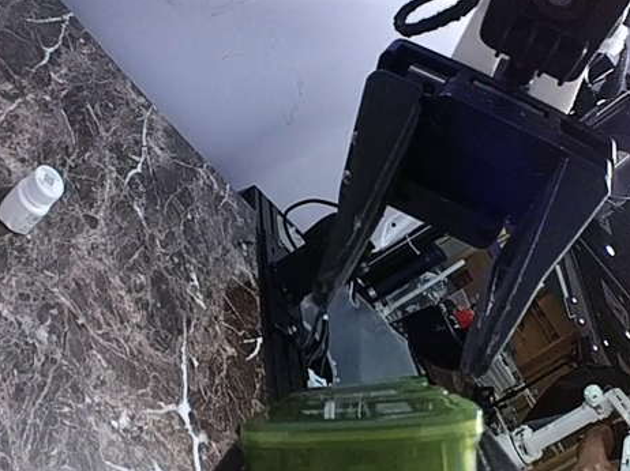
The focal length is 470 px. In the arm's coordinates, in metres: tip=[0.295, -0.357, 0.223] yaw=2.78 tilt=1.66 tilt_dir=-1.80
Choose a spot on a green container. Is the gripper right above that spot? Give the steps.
Green container: pixel (386, 449)
Going straight down, the gripper lands at: (363, 440)
Error right in the image ≈ -0.014 m, ignoring height (the point only appears right of the landing spot because of the viewpoint)
Error up in the image ≈ -0.022 m
Image right, in the arm's axes = (cos(yaw), sin(yaw)) = (cos(2.78), sin(2.78)) = (-0.935, 0.354)
Image up, in the arm's axes = (-sin(yaw), cos(yaw)) = (-0.354, -0.935)
Move = error right · image right + error up · image up = -0.014 · (-0.935, 0.354) + (-0.022) · (-0.354, -0.935) = (0.021, 0.016) m
New position = tip + move = (0.295, -0.357) + (0.021, 0.016) = (0.316, -0.341) m
Length of the move = √(0.021² + 0.016²) = 0.026 m
Lined up (within 0.02 m)? 0.026 ≥ 0.02, so no
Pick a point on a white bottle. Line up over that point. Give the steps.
White bottle: pixel (34, 193)
Going straight down, the gripper lands at: (363, 440)
Error right in the image ≈ -0.132 m
Error up in the image ≈ 0.174 m
Image right, in the arm's axes = (cos(yaw), sin(yaw)) = (cos(2.78), sin(2.78)) = (-0.935, 0.354)
Image up, in the arm's axes = (-sin(yaw), cos(yaw)) = (-0.354, -0.935)
Move = error right · image right + error up · image up = -0.132 · (-0.935, 0.354) + 0.174 · (-0.354, -0.935) = (0.062, -0.209) m
New position = tip + move = (0.295, -0.357) + (0.062, -0.209) = (0.357, -0.566) m
Length of the move = √(0.062² + (-0.209)²) = 0.218 m
Lined up already (within 0.02 m)? 0.218 ≥ 0.02, so no
